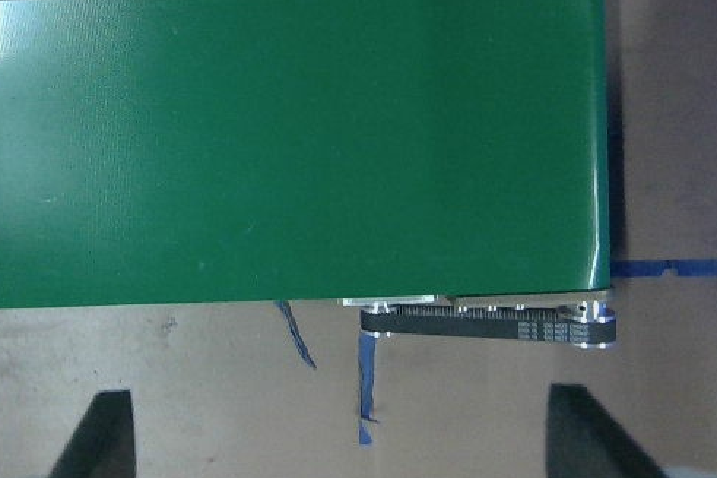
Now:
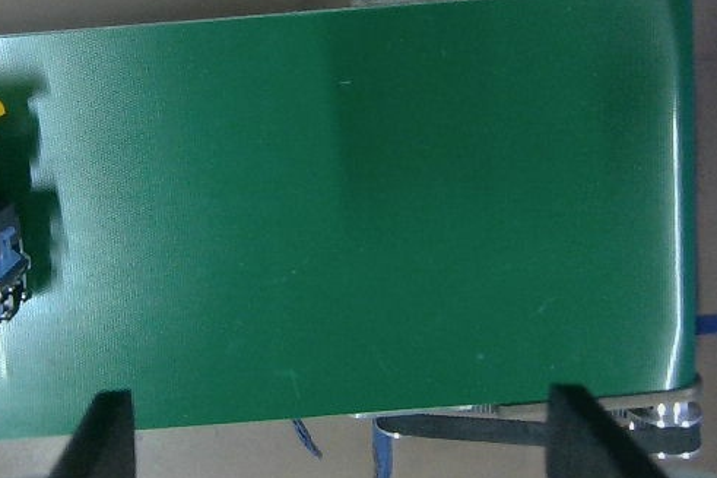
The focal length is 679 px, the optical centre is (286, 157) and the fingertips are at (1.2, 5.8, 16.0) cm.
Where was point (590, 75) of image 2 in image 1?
[524, 43]
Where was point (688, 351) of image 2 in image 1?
[605, 260]
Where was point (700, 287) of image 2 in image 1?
[629, 236]
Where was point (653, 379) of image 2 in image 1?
[576, 281]
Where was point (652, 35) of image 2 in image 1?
[572, 15]
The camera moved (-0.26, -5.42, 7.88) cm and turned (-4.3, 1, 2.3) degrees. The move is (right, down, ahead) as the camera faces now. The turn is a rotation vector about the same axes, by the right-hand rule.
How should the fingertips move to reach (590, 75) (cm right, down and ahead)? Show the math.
Same point in image 1: (524, 43)
Lens distortion: small
With the camera's turn undone = (524, 43) rotated by (4.3, -1, -2.3) degrees = (509, -19)
Shift in y = -19 - 75 = -94 px
Pixels from centre = -19 - 157 = -176 px
Depth = (focal length * move down - pixels from centre * move ahead) / shift = (679 * (-5.42) - (-176) * 7.88) / (-94) = (-3680.18 - (-1386.88)) / (-94) = -2293.3 / (-94) = 24.4 cm
Right of the camera = (x - centre x) * depth / focal length = (590 - 286) * 24.4 / 679 = 10.9 cm
Down from the camera = (y - centre y) * depth / focal length = (75 - 157) * 24.4 / 679 = -2.9 cm
Offset = (right, down, depth) - fingertips = (10.9, -2.9, 24.4) - (1.2, 5.8, 16.0) = (9.7, -8.7, 8.4) cm
Would the fingertips close on that exact spot? no
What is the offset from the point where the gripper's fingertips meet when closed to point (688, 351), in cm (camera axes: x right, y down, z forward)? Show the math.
Same point in image 1: (605, 260)
Lens distortion: small
With the camera's turn undone = (605, 260) rotated by (4.3, -1, -2.3) degrees = (591, 195)
Shift in y = 195 - 351 = -156 px
Pixels from centre = 195 - 157 = 38 px
Depth = (focal length * move down - pixels from centre * move ahead) / shift = (679 * (-5.42) - 38 * 7.88) / (-156) = (-3680.18 - 299.44) / (-156) = -3979.62 / (-156) = 25.5 cm
Right of the camera = (x - centre x) * depth / focal length = (688 - 286) * 25.5 / 679 = 15.1 cm
Down from the camera = (y - centre y) * depth / focal length = (351 - 157) * 25.5 / 679 = 7.3 cm
Offset = (right, down, depth) - fingertips = (15.1, 7.3, 25.5) - (1.2, 5.8, 16.0) = (13.9, 1.5, 9.5) cm
Would the fingertips close on that exact spot? no
